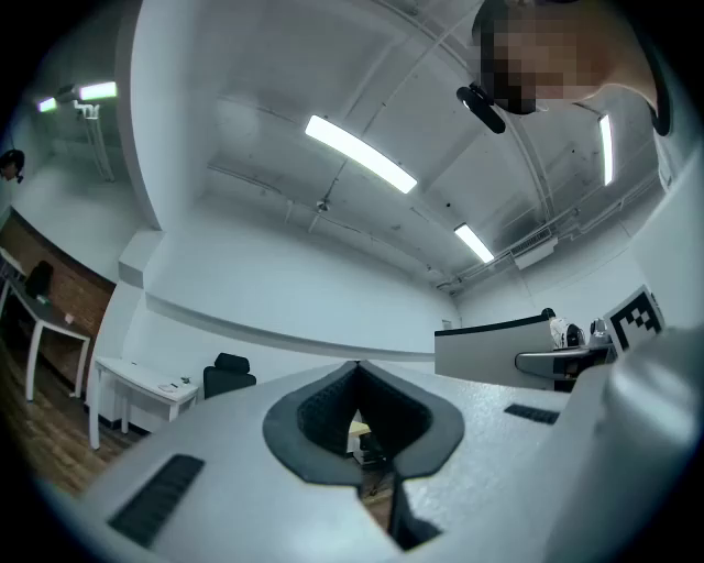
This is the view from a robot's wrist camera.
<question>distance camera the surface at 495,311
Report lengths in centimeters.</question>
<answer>335.7 cm.</answer>
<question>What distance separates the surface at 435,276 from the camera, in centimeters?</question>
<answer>375.5 cm.</answer>
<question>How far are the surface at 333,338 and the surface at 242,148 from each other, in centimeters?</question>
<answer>287.6 cm.</answer>
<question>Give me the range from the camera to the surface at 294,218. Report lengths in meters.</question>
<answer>2.424 m.</answer>
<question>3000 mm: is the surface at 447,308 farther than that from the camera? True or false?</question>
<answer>True.</answer>
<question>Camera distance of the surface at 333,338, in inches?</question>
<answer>82.5 in.</answer>
